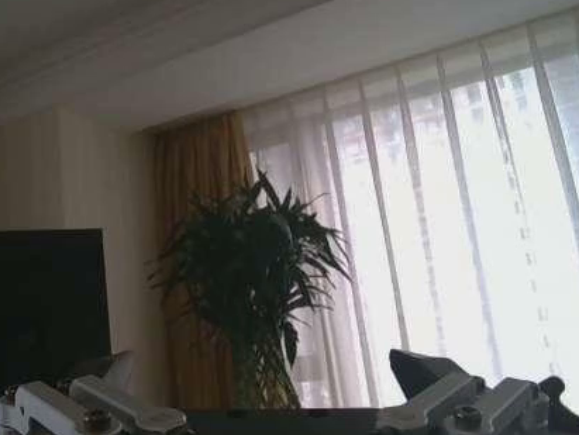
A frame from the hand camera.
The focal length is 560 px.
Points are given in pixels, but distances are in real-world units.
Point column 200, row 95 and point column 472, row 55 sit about 123.1 centimeters from each other.
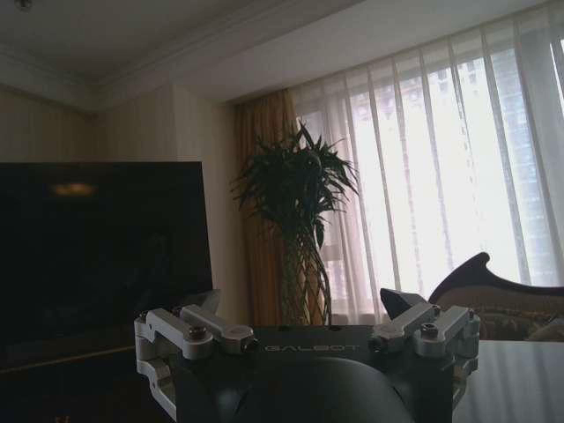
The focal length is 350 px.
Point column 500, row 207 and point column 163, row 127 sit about 224.3 centimeters from each other.
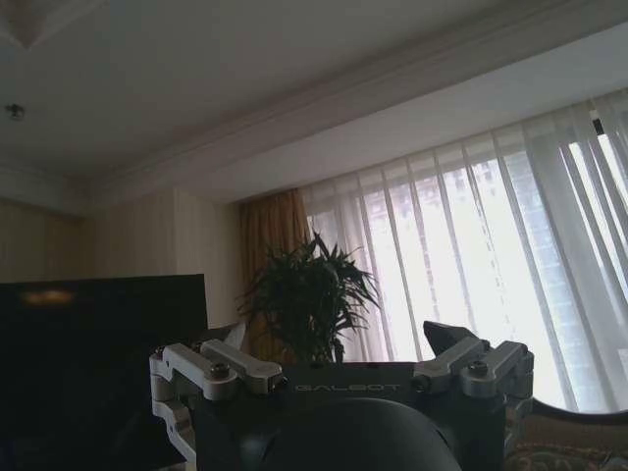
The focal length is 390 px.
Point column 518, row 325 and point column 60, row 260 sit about 286.5 centimeters from each other.
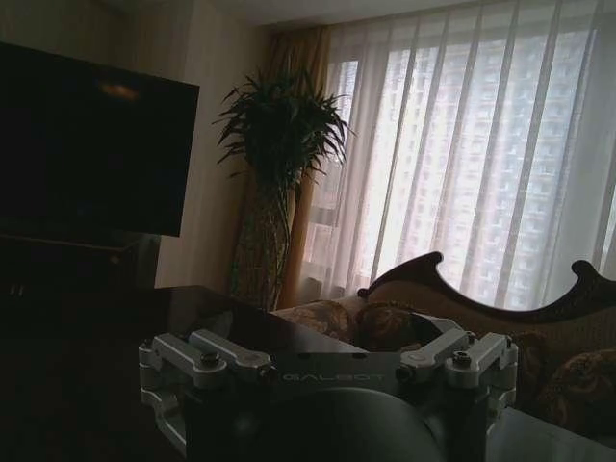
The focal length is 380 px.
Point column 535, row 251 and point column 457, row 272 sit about 41.4 centimeters from each other.
